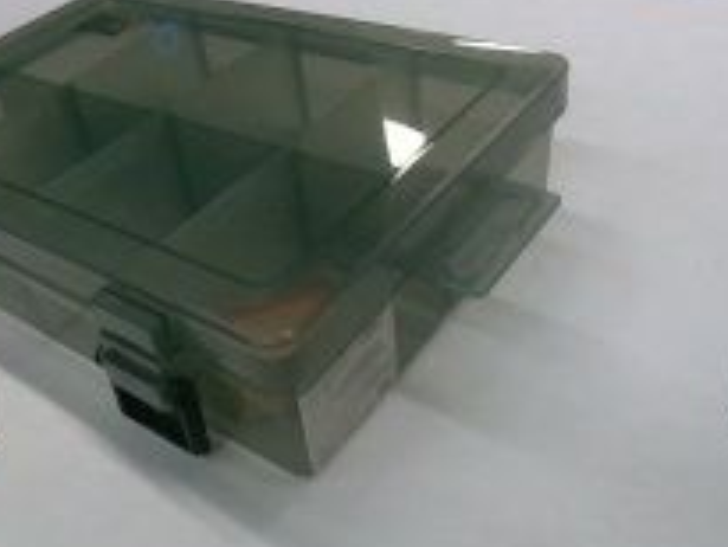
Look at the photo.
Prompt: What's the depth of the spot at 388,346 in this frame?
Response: 7.2 in.

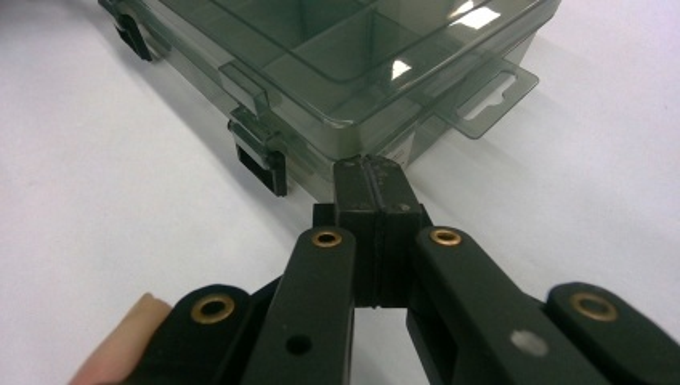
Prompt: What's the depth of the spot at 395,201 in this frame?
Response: 3.2 in.

